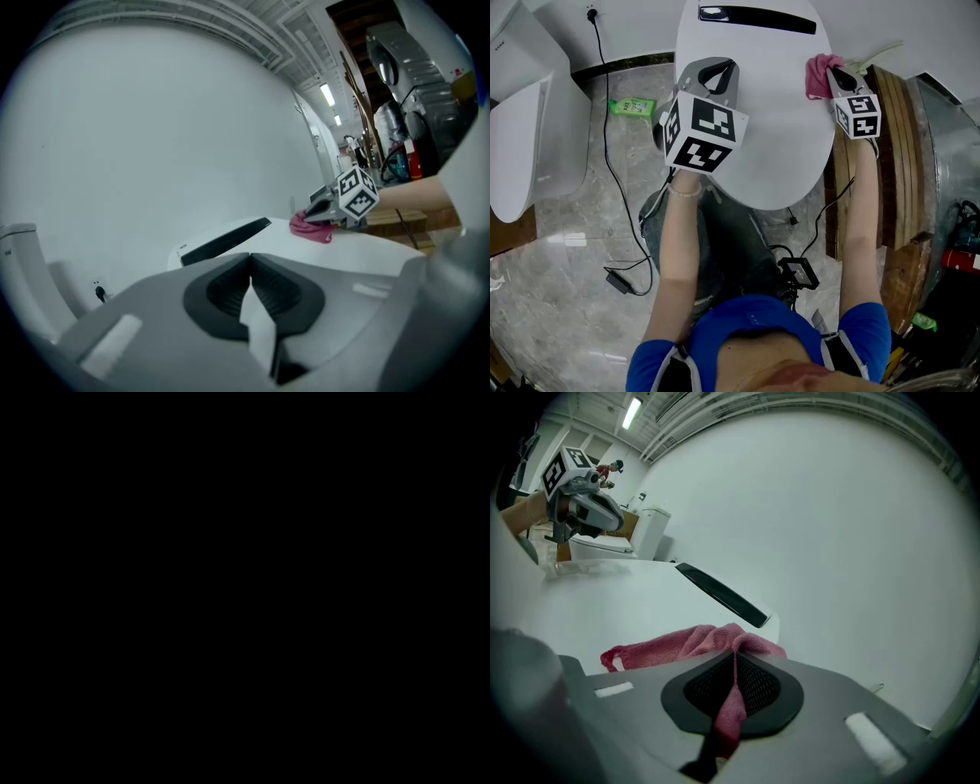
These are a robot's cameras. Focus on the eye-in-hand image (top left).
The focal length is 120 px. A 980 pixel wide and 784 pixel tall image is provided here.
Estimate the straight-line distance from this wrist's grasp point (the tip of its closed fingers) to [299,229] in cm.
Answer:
22.2

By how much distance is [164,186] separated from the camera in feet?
1.311

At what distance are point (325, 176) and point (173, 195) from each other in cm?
218.2

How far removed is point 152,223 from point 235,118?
76.2 cm

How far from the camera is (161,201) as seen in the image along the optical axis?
386 mm

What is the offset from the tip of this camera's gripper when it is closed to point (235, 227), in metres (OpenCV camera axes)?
(-0.049, 0.055, 0.259)

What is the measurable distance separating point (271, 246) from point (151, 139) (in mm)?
608

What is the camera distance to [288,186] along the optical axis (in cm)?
95.6

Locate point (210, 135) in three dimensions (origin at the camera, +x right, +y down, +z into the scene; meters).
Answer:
(-0.200, -0.314, 0.558)

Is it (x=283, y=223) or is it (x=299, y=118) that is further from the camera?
(x=299, y=118)

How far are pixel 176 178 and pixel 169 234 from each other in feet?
0.747

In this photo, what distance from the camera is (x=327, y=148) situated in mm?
2512

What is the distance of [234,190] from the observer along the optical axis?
60.4cm

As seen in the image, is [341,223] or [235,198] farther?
[235,198]

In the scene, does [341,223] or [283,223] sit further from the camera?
[283,223]

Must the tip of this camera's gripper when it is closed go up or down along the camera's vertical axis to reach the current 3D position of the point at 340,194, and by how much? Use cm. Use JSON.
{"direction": "up", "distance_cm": 5.4}

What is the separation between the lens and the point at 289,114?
4.394 feet

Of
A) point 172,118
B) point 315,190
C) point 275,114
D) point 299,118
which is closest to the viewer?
point 172,118

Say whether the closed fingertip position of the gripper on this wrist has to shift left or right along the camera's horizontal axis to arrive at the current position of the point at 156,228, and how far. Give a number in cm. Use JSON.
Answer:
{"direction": "left", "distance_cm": 35.3}

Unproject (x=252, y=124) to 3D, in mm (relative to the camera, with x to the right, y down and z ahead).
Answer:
(39, -536, 796)

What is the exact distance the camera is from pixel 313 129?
191.8cm

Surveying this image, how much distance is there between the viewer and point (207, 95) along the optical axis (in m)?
0.575

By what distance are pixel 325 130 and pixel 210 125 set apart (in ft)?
13.267

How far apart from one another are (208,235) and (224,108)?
2.483 ft

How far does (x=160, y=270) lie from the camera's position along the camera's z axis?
33.6 cm

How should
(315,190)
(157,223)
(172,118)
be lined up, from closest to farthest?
1. (157,223)
2. (172,118)
3. (315,190)

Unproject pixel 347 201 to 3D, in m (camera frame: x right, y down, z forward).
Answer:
(0.190, 0.013, 0.179)
